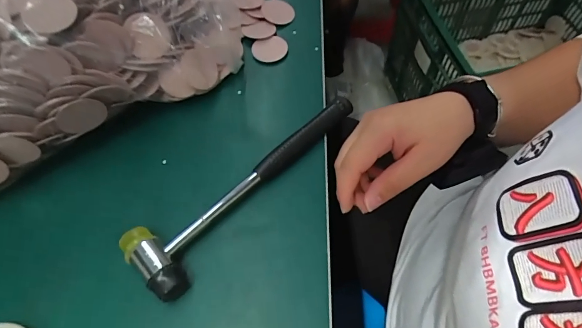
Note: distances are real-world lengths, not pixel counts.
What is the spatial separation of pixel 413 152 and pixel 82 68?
302 mm

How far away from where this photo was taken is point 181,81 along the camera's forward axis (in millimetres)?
390

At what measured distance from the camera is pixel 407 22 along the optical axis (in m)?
1.102

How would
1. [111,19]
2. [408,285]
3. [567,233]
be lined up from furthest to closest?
[408,285], [111,19], [567,233]

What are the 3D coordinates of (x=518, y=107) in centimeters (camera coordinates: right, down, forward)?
(21.3, -5.2, 34.0)

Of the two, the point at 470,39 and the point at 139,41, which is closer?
the point at 139,41

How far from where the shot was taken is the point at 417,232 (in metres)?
0.438

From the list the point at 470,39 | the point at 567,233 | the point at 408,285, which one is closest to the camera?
the point at 567,233

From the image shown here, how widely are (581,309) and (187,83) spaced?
0.374 metres

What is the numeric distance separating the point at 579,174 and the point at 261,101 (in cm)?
32.5

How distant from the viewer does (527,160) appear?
0.264 meters

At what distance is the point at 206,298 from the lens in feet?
1.035

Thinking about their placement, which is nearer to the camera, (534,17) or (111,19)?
(111,19)

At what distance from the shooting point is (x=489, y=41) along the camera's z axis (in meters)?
1.274

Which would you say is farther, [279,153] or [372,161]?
[279,153]

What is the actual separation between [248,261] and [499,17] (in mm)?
1312

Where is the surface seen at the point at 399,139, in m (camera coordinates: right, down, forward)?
(0.089, -0.020, 0.296)

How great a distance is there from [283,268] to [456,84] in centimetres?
23.0

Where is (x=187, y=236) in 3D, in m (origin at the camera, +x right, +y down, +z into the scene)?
(-0.093, 0.065, 0.326)

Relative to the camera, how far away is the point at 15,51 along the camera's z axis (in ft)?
0.974

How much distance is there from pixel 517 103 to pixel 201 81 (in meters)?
0.318

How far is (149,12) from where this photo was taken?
1.180 feet

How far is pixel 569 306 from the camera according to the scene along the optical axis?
21.2cm
